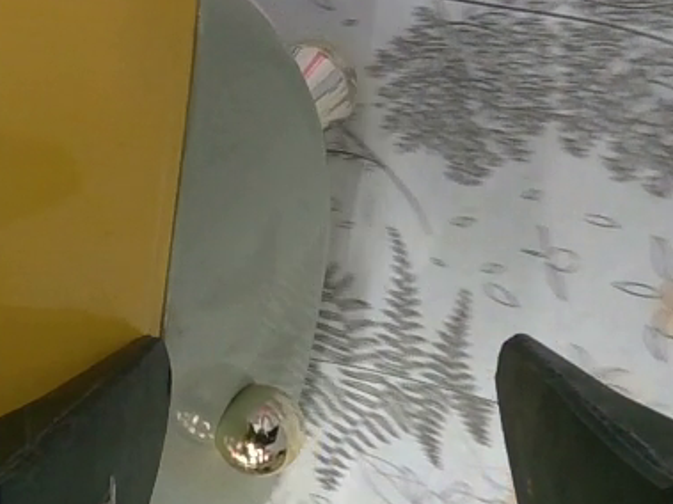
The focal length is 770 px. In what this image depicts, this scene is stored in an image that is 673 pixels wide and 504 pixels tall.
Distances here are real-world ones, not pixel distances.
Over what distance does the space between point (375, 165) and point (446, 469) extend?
9.8 centimetres

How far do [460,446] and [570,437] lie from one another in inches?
5.52

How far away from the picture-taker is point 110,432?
0.111 metres

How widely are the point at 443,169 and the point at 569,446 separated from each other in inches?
4.89

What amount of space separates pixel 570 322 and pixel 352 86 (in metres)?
0.091

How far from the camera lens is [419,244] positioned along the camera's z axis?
8.92 inches

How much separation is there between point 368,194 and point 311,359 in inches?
2.42

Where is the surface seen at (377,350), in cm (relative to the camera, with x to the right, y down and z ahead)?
(1.3, 3.1, 24.3)

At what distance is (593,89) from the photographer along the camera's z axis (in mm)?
192

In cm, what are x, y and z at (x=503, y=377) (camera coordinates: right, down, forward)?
(3.1, 2.4, 14.4)

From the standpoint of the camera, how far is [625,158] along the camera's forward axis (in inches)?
7.58

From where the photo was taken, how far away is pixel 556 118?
0.198 m

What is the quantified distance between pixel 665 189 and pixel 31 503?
16.3cm

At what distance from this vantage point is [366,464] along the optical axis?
25.7cm

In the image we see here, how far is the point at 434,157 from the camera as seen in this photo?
0.713ft

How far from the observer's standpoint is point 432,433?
9.51 inches

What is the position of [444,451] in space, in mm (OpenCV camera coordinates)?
(34, 63, 241)

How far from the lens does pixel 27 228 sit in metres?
0.128
